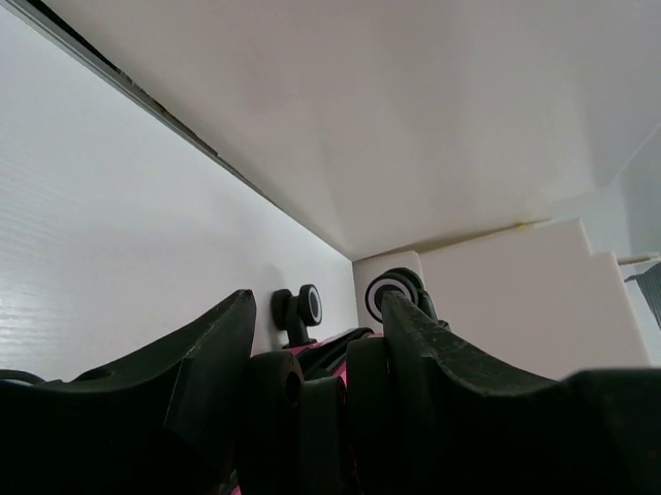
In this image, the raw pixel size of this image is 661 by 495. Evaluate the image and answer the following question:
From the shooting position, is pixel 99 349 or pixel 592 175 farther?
pixel 592 175

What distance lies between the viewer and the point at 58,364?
236 millimetres

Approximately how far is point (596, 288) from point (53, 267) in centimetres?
84.0

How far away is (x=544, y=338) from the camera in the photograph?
767mm

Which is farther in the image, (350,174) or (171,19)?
(350,174)

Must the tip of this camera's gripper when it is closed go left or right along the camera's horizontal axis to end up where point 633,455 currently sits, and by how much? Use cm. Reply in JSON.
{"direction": "right", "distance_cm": 3.0}

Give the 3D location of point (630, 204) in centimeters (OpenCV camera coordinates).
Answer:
(62.1, -10.2, 83.5)

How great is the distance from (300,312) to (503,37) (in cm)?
35.9

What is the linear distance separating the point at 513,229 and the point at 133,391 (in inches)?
34.73

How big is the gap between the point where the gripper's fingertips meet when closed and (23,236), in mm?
193

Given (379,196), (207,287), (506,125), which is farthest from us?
(379,196)

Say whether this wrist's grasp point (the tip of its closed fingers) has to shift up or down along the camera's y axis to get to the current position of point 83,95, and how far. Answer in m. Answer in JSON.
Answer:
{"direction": "up", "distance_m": 0.130}

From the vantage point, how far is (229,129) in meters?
0.427

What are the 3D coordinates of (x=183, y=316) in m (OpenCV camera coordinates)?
(-0.128, 0.054, 0.345)

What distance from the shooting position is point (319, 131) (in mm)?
454

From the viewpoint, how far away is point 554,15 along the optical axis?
0.342 meters

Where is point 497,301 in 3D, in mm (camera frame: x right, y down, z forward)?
(332, 98, 815)

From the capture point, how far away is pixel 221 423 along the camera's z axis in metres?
0.106

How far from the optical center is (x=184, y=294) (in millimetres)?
351

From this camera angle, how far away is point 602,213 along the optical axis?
2.825ft

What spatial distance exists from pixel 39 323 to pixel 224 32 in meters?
0.245

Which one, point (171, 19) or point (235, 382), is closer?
point (235, 382)

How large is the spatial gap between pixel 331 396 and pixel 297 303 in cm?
40.0

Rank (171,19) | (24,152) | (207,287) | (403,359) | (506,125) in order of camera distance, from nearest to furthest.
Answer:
1. (403,359)
2. (24,152)
3. (171,19)
4. (207,287)
5. (506,125)

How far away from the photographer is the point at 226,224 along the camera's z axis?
1.438ft

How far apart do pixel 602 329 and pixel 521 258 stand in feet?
0.626

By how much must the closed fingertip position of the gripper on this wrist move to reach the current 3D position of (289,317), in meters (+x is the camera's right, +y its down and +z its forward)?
(-0.048, 0.062, 0.349)
